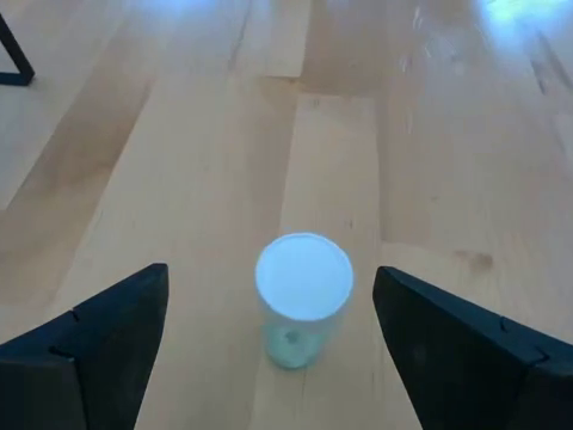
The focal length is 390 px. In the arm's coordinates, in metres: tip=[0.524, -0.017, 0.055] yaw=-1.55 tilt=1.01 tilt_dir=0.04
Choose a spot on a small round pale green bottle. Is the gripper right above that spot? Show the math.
Small round pale green bottle: at (301, 313)
Going straight down, the gripper lands at: (273, 285)
Error right in the image ≈ 0.006 m
Error up in the image ≈ -0.011 m
Image right, in the arm's axes = (cos(yaw), sin(yaw)) = (cos(-1.55), sin(-1.55)) = (0.021, -1.000)
Image up, in the arm's axes = (-sin(yaw), cos(yaw)) = (1.000, 0.021)
Move = error right × image right + error up × image up = 0.006 × (0.021, -1.000) + (-0.011) × (1.000, 0.021) = (-0.011, -0.006) m
New position = tip + move = (0.524, -0.017) + (-0.011, -0.006) = (0.513, -0.023) m
Distance to move = √((-0.011)² + (-0.006)²) = 0.013 m
Lined up (within 0.02 m)? 0.013 < 0.02, so yes
